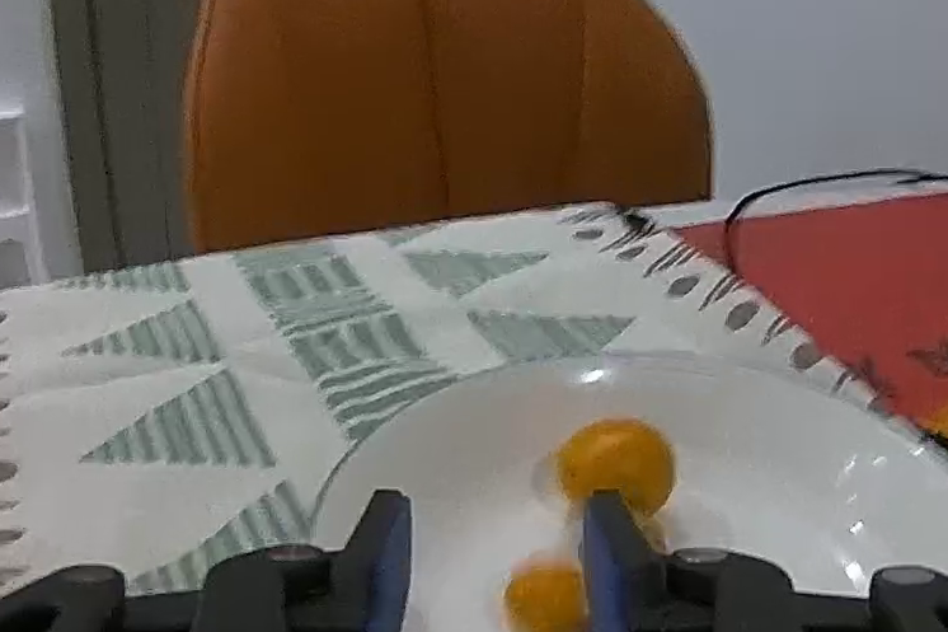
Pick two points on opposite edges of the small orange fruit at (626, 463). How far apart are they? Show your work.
Physical size ≈ 3.9 cm
Edge pixels: (559, 449), (675, 474)
Size in pixels = √((675 - 559)² + (474 - 449)²) = 119 px
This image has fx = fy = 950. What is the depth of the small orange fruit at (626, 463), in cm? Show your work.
Depth = focal length · physical size / size in pixels = 950 · 3.9 / 119 = 31.1 cm
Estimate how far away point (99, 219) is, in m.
1.620
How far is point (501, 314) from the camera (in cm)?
45.5
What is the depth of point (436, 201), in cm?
82.4
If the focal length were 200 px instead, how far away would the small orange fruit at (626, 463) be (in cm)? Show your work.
Depth = focal length · physical size / size in pixels = 200 · 3.9 / 119 = 6.6 cm
